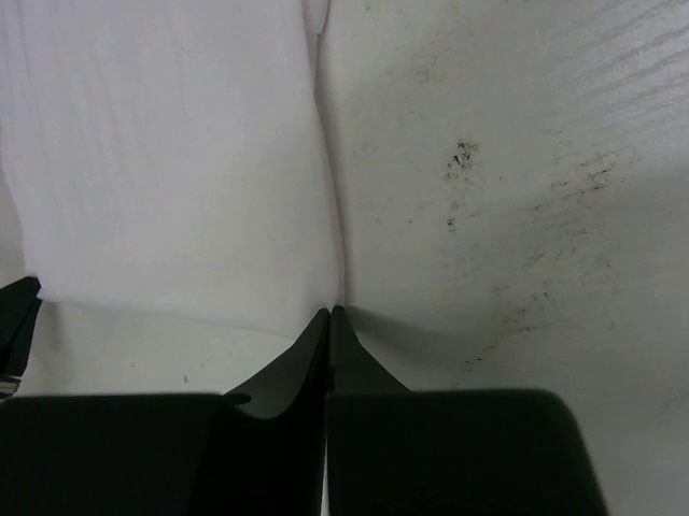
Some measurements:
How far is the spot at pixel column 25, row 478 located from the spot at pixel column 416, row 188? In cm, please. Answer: Roughly 10.9 cm.
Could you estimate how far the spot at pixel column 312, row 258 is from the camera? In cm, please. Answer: Roughly 15.5 cm.
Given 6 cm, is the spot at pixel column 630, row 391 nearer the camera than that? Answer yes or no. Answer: No.
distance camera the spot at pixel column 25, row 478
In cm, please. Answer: Roughly 3.0 cm.
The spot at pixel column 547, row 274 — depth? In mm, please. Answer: Roughly 105 mm.
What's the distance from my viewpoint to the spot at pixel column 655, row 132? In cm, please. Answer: Roughly 8.6 cm.
